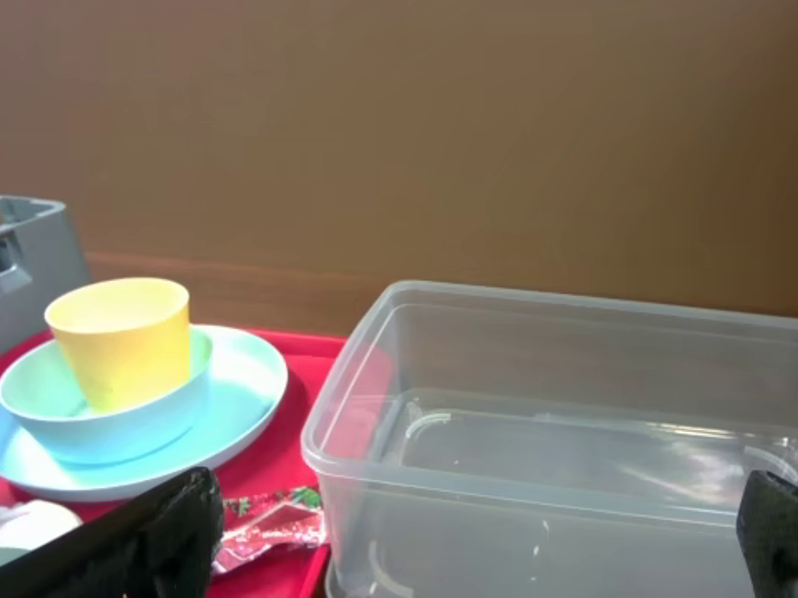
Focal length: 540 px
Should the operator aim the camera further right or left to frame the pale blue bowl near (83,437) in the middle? Left
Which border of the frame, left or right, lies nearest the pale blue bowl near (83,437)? Left
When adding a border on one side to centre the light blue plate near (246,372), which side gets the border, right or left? Left
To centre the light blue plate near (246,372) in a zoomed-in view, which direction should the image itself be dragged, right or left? Right
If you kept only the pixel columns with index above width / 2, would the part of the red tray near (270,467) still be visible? No
